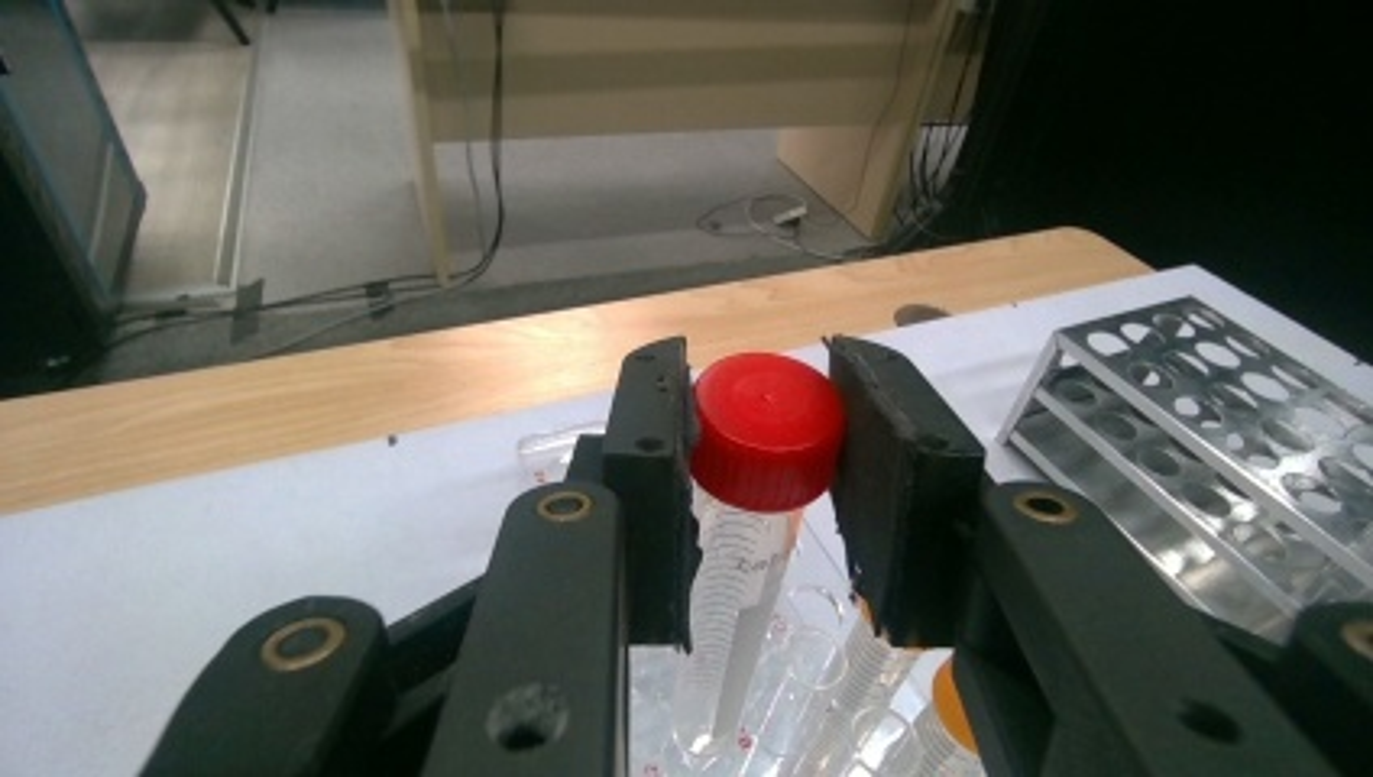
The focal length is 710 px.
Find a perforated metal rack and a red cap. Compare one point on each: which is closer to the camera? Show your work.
Perforated metal rack: at (1173, 419), depth: about 28.5 cm
Red cap: at (769, 409), depth: about 10.3 cm
Comparison: 10.3 < 28.5
Closer to the camera: red cap
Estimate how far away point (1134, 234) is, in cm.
119.6
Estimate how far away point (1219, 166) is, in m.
1.047
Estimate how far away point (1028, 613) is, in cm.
6.3
